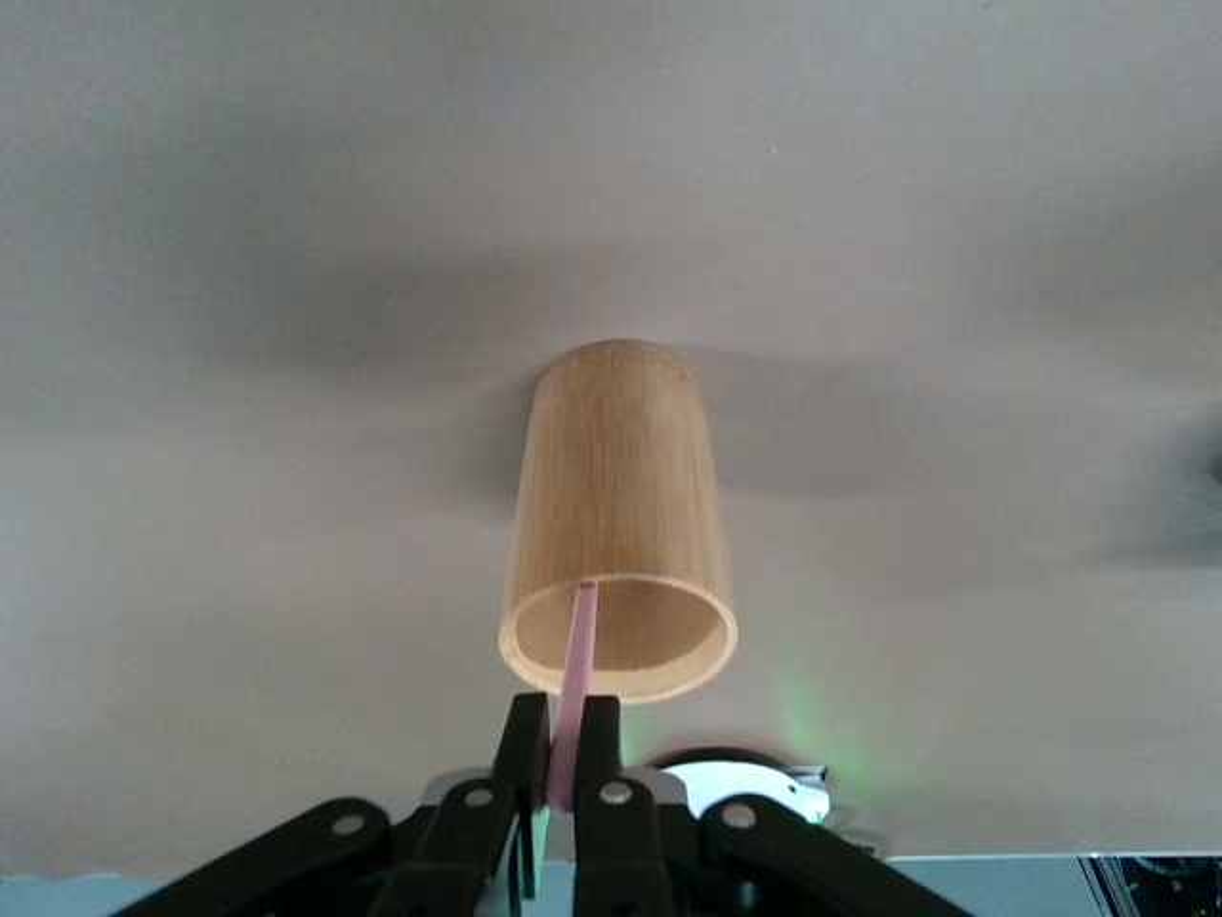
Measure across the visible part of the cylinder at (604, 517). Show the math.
Physical size ~ 8.0 cm
Edge pixels: (518, 506), (724, 534)
Size in the image = sqrt((724 - 518)**2 + (534 - 506)**2) = 208 px
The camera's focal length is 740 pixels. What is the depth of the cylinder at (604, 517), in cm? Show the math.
Depth = focal length * physical size / size in the image = 740 * 8.0 / 208 = 28.5 cm
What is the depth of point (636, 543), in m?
0.250
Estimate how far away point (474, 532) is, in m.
0.400
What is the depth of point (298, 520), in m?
0.396
